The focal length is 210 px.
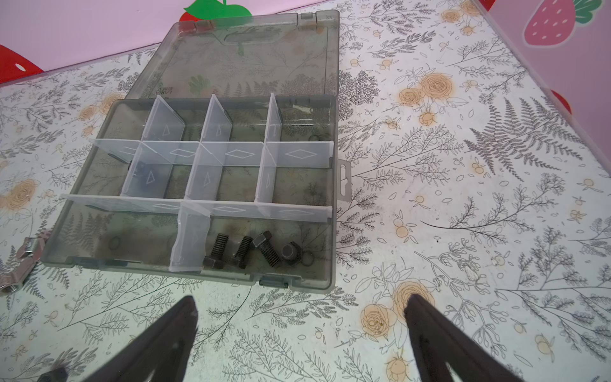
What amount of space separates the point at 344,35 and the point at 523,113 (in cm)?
26.9

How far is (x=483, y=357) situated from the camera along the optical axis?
0.202 feet

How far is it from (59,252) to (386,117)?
405mm

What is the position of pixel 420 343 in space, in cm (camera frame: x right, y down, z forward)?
(4.7, 5.8, 8.4)

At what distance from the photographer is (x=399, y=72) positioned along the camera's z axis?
0.31 m

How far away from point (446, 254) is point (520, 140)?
16.6 centimetres

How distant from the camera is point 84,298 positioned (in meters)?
0.25

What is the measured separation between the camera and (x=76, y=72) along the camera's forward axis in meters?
0.40

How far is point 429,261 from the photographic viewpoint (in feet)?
0.73

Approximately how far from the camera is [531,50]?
0.34 metres

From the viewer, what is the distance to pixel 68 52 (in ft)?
1.35

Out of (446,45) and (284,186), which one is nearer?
(284,186)

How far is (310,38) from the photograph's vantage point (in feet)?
1.18

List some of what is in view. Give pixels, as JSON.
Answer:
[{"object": "grey organizer box", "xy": [331, 197]}]

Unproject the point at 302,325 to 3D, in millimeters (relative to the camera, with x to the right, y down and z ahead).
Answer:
(0, 131, 214)

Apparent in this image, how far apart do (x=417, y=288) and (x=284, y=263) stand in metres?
0.14

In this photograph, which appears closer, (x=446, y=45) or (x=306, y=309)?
(x=306, y=309)

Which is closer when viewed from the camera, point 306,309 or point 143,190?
point 306,309
